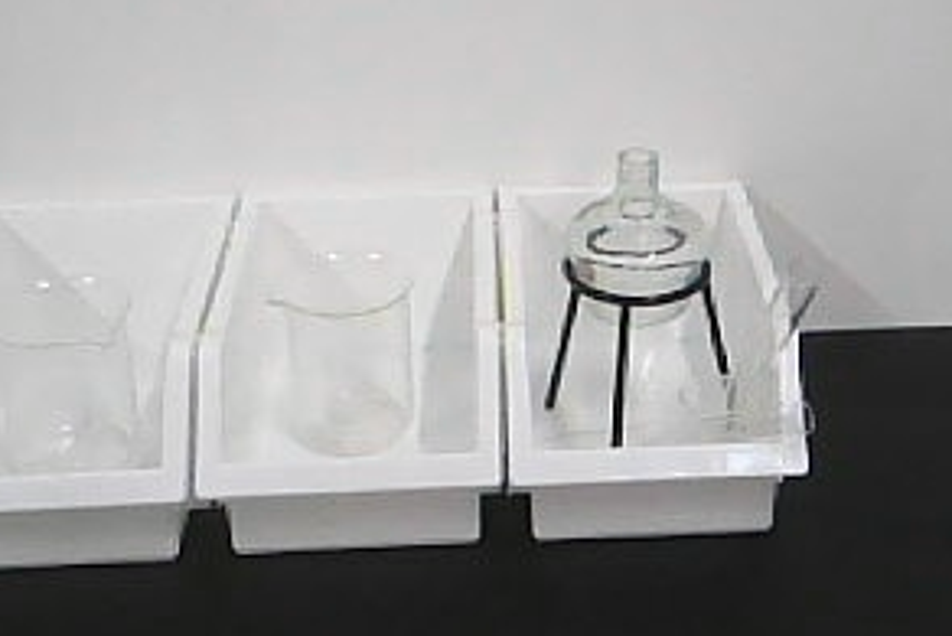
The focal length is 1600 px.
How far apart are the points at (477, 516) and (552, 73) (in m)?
0.282
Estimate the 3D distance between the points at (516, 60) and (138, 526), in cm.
34.8
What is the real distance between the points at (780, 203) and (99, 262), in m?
0.426
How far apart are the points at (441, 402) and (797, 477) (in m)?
0.248
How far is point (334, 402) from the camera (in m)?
0.956
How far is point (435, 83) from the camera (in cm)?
97.2
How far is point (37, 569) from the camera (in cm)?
84.0
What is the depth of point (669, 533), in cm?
85.8
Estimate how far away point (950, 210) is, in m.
1.030
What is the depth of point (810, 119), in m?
0.997
